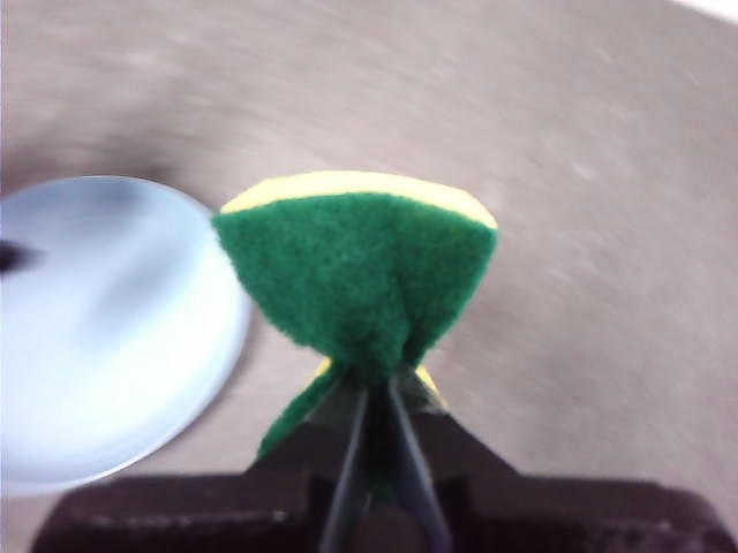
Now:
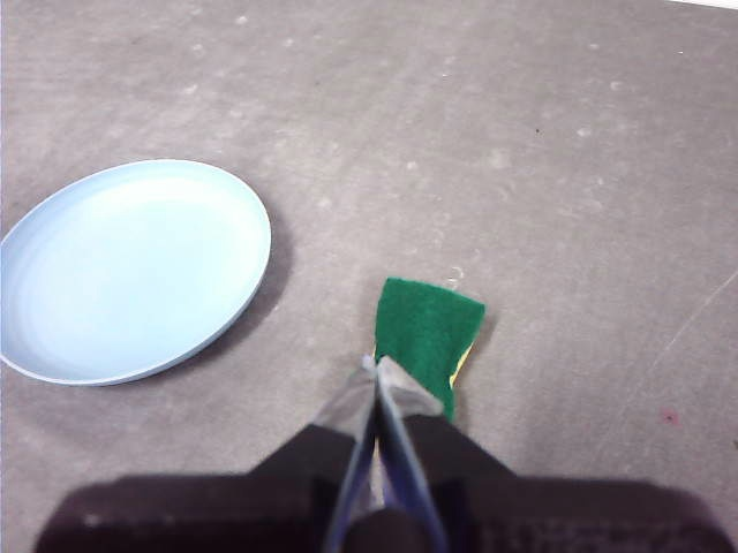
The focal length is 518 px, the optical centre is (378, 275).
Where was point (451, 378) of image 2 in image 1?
hidden
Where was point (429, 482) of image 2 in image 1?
on the gripper
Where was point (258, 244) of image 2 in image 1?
[230, 302]
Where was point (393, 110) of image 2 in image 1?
[384, 117]
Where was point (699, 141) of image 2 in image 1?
[701, 196]
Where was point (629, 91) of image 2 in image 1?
[637, 122]
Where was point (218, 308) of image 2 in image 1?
[184, 379]
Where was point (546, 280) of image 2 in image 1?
[536, 359]
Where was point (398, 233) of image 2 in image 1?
hidden
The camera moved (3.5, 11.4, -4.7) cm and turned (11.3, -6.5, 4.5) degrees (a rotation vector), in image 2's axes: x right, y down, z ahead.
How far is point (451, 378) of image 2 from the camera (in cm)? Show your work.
Same point in image 1: hidden, so can't triangulate
Depth ~ 32.1 cm
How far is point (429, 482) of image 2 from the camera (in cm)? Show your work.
Same point in image 1: it moves with the camera, so can't triangulate
Depth ~ 7.6 cm
